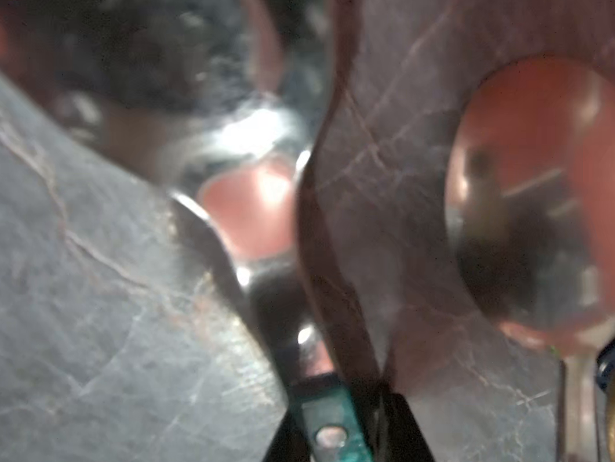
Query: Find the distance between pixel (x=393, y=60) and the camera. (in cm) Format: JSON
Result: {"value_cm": 5.9}
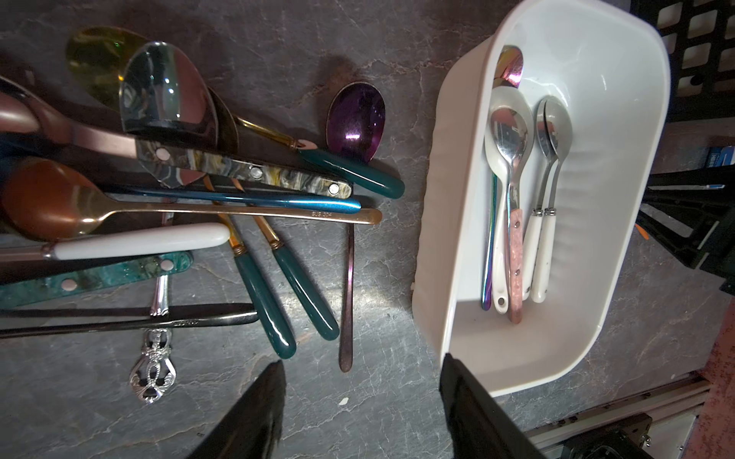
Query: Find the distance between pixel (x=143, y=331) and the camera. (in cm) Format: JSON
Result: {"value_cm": 16.6}
